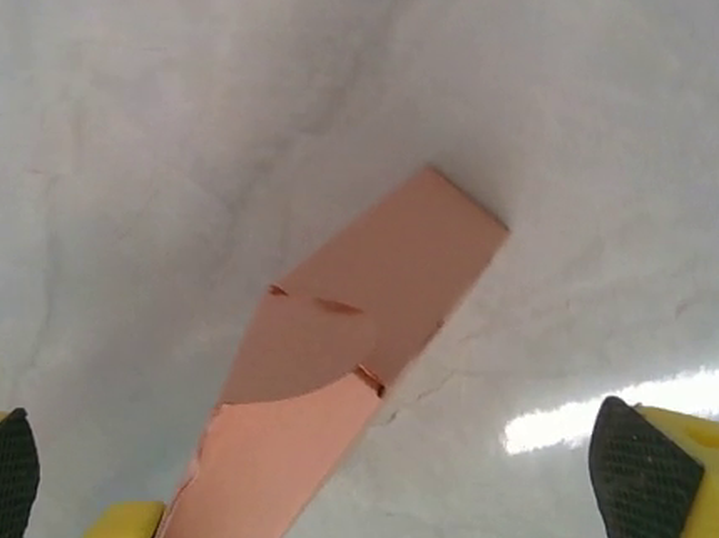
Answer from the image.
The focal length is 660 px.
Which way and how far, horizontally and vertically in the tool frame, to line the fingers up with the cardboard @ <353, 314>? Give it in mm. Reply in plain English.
Shift 11 mm right and 33 mm down.
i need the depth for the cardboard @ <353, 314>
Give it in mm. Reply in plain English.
174 mm.
